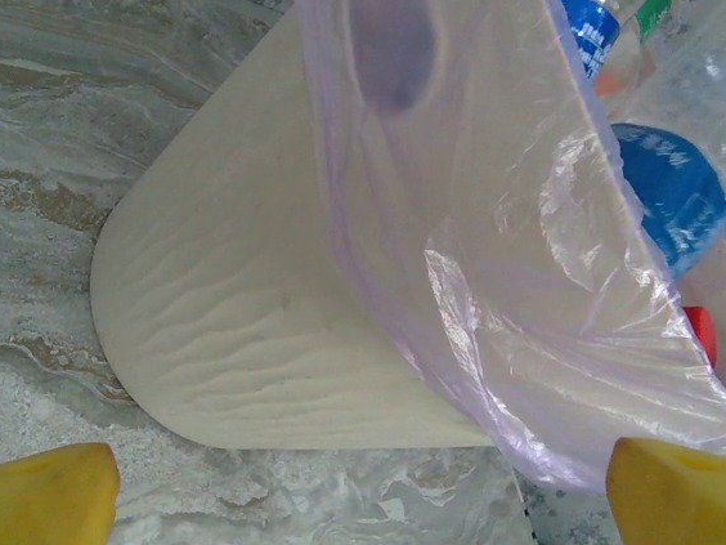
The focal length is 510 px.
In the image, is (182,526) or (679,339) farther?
(182,526)

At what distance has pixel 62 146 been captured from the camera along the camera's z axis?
32.6 cm

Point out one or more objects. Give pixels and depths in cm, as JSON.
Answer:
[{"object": "pink bag", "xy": [488, 240], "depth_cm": 11.5}]

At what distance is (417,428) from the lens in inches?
7.76

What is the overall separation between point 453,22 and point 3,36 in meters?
0.335

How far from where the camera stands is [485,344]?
0.421 ft

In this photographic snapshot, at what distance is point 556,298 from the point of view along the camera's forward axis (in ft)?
0.384

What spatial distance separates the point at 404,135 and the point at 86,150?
0.969 ft

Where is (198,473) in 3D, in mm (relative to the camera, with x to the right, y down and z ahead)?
(-108, 133, 328)

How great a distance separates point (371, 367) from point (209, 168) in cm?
10.4

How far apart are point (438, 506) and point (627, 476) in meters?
0.461

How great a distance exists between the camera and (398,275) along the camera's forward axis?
127 mm

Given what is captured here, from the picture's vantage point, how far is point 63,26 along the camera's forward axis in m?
0.353

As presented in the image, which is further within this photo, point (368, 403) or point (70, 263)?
point (70, 263)

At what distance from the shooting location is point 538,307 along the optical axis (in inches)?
4.71

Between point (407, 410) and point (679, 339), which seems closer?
point (679, 339)

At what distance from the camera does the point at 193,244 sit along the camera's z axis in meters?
0.213

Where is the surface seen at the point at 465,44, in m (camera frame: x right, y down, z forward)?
(0.023, -0.052, 0.116)
